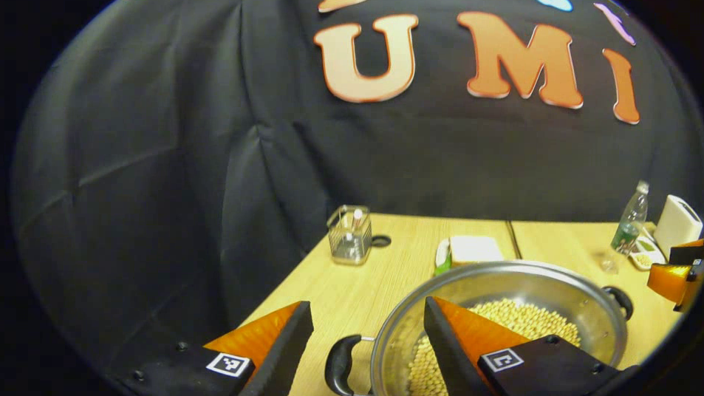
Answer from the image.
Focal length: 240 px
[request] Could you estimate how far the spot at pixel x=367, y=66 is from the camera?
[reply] From where the picture was taken, the spot at pixel x=367, y=66 is about 0.468 m away.
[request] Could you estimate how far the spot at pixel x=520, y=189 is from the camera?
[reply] From where the picture was taken, the spot at pixel x=520, y=189 is about 0.449 m away.
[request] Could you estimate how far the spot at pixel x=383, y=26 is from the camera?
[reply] From where the picture was taken, the spot at pixel x=383, y=26 is about 0.396 m away.
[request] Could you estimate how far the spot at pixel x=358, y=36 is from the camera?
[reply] From where the picture was taken, the spot at pixel x=358, y=36 is about 0.430 m away.
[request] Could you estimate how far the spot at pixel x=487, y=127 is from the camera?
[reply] From where the picture was taken, the spot at pixel x=487, y=127 is about 0.429 m away.
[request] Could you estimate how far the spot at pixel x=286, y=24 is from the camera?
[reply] From where the picture was taken, the spot at pixel x=286, y=24 is about 0.450 m away.
